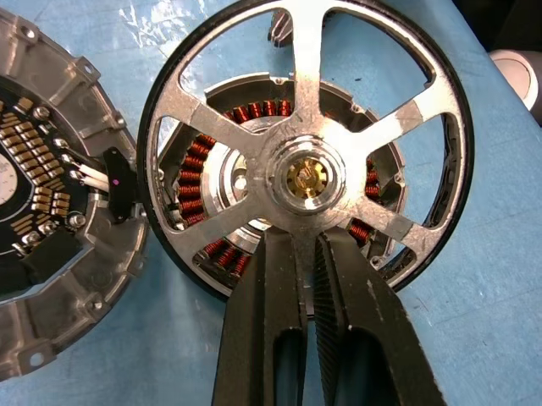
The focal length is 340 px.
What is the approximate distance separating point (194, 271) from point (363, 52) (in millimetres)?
162

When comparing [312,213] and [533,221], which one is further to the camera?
[533,221]

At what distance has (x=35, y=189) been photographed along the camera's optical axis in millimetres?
90

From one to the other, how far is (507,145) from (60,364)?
0.232m

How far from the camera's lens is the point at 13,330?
0.075 meters

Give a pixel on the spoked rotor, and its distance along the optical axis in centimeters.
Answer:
(304, 152), 8.3 centimeters

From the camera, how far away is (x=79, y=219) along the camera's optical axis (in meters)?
0.097

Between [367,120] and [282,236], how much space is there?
7.2 centimetres

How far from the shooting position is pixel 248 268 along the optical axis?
0.079 meters

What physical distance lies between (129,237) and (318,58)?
7.7 centimetres

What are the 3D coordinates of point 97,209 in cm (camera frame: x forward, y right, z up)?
(9.9, -5.2, -0.1)

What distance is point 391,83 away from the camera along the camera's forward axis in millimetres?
183

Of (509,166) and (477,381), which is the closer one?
(477,381)

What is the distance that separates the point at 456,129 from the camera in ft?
0.279

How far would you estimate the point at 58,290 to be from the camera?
85 mm

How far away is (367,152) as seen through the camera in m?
0.085

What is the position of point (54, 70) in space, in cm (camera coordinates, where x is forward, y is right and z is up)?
(9.6, -6.4, 4.0)

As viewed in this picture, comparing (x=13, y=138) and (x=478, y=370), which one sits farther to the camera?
(x=478, y=370)
